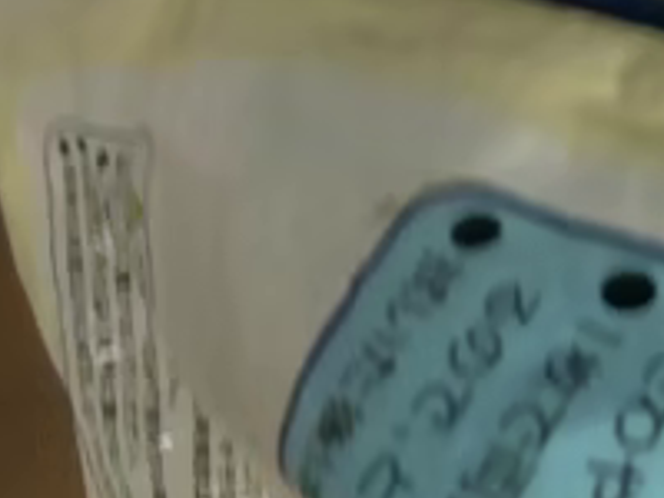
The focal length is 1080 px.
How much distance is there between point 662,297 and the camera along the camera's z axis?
0.07 metres

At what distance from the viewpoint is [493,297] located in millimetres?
72

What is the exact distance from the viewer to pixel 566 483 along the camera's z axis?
62 millimetres

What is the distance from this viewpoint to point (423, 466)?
0.07 meters

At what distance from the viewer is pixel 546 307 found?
0.07 m

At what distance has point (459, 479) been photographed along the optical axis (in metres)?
0.07
